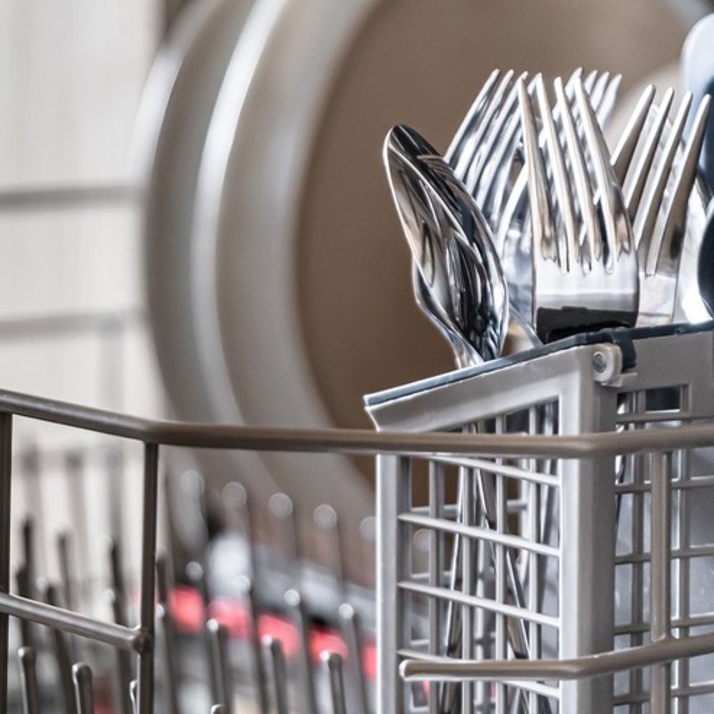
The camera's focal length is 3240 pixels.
> Say whether the spoon at (448, 249) sits closer to the lens than the stacked plate at (327, 113) does.
yes
> Say whether the point at (522, 506) sits closer to the lens than the point at (302, 346) does.
yes
> Camera distance of the point at (379, 104) (m)? Leave out the unit.
1.42
